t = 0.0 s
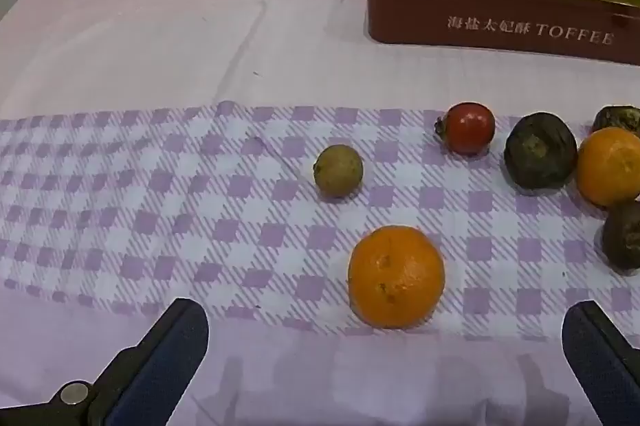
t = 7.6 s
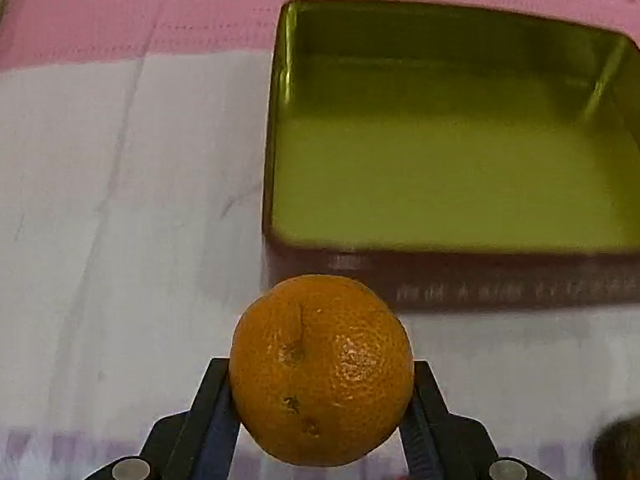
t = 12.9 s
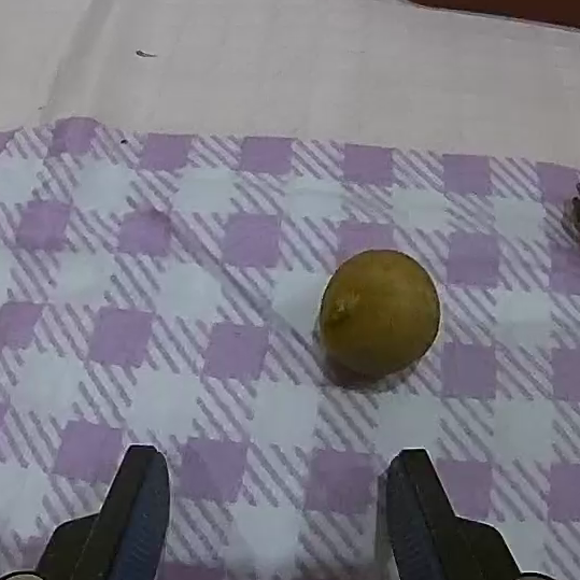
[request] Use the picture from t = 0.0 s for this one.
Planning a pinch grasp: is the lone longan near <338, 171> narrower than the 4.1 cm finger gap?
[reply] Yes
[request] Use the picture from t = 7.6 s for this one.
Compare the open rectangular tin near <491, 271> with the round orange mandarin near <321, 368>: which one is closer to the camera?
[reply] It looks like the round orange mandarin is nearer.
